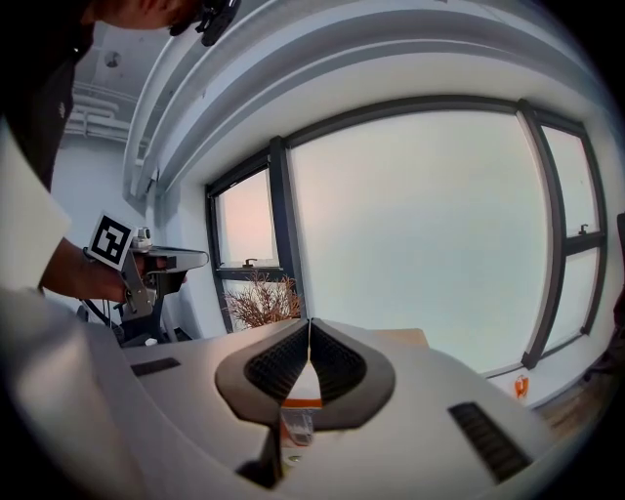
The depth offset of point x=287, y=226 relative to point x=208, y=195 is -381 millimetres.
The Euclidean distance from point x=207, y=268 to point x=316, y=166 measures 1306 millimetres.
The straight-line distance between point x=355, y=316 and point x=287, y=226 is 676 millimetres.
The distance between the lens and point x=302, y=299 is 915 millimetres.
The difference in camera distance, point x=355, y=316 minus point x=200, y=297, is -325 millimetres.
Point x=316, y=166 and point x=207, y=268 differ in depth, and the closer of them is point x=316, y=166.
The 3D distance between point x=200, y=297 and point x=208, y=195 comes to 974 millimetres.
